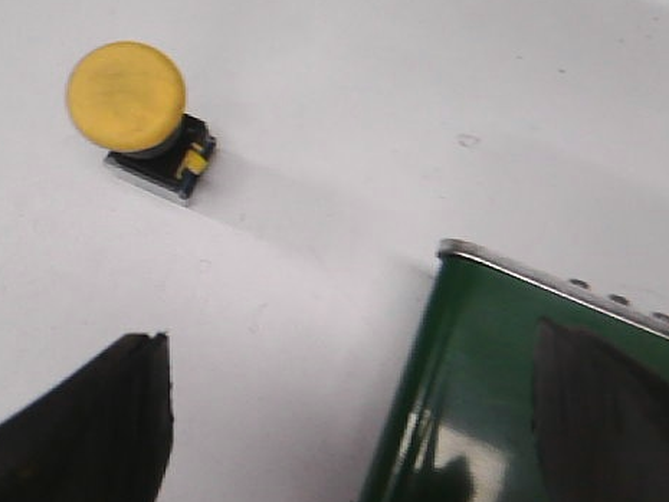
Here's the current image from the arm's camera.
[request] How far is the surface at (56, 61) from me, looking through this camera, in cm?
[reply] About 31.0 cm.
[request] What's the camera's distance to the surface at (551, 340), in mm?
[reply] About 117 mm.
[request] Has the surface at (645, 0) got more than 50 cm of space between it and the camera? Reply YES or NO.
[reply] NO.
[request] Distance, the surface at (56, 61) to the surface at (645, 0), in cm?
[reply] About 27.1 cm.
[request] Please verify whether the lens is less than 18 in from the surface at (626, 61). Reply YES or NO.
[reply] YES.
